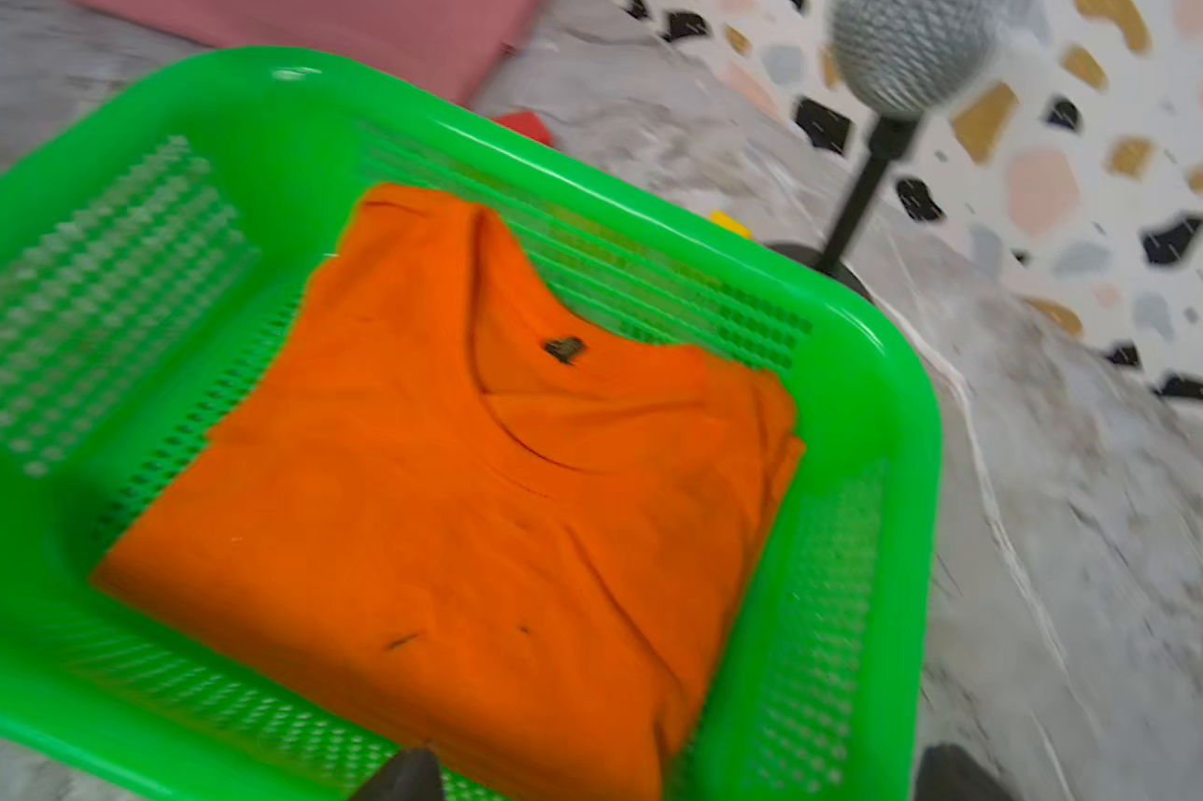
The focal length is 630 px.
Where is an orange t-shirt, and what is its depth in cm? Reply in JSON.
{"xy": [461, 531], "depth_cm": 27.9}
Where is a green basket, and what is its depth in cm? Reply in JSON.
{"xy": [25, 368], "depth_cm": 24.3}
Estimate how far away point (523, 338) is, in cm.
32.6
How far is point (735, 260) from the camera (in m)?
0.305
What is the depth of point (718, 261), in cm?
30.6
